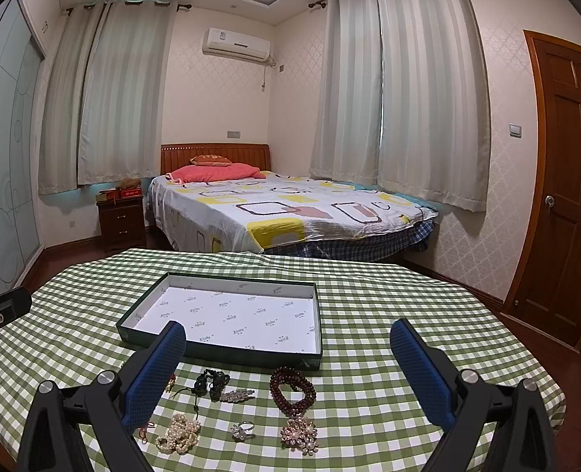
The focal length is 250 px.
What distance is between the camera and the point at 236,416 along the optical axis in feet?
0.77

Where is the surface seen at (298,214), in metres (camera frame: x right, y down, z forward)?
(0.031, -0.081, 0.960)

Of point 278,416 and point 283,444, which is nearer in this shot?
point 283,444

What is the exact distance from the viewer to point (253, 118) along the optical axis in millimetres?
2898

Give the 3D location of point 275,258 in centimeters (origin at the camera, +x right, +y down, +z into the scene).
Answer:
(-4.3, 6.5, 73.9)

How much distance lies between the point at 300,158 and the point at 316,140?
401 mm

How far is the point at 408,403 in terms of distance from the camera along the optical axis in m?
0.25

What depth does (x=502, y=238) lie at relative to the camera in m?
1.21

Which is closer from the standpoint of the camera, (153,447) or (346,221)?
(153,447)

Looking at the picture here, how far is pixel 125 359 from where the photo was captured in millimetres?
289

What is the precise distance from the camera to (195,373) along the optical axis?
0.29 meters

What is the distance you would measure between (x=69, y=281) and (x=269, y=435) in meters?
0.63

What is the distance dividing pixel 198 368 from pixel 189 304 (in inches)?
6.82

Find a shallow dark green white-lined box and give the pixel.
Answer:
(228, 344)

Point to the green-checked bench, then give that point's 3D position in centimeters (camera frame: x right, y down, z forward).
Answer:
(376, 458), at (9.5, 23.4, 17.9)

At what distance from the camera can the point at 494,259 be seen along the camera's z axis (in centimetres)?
126.4

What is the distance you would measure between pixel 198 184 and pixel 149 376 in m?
2.01

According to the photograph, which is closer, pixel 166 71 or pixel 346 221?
pixel 346 221

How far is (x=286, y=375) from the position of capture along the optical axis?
0.30 meters
